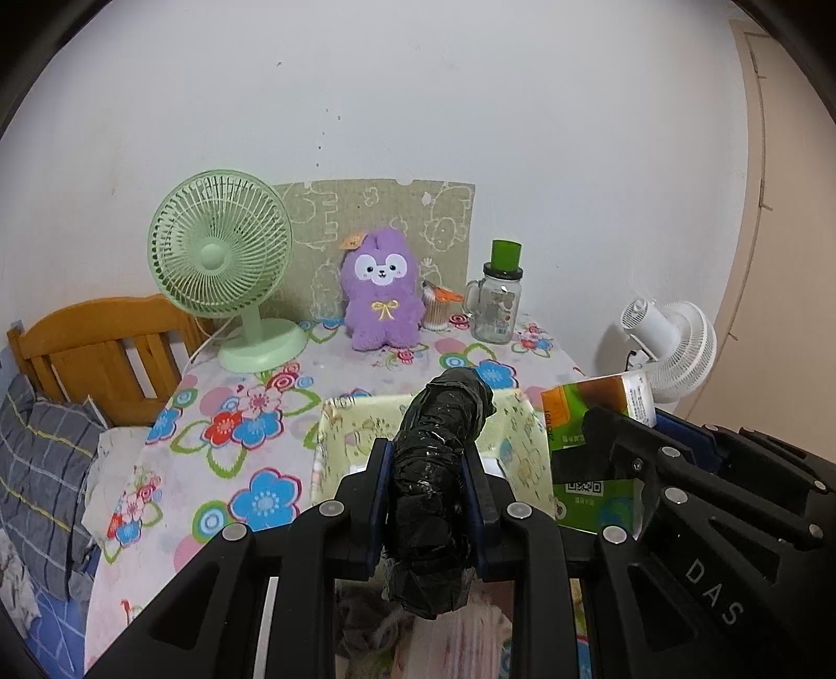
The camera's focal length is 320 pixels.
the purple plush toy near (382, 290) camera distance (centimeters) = 52.6
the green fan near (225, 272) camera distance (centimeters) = 35.1
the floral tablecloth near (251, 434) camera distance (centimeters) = 36.9
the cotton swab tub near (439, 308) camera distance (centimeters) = 60.1
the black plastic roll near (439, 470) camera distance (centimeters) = 9.5
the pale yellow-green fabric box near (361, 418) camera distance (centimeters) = 29.6
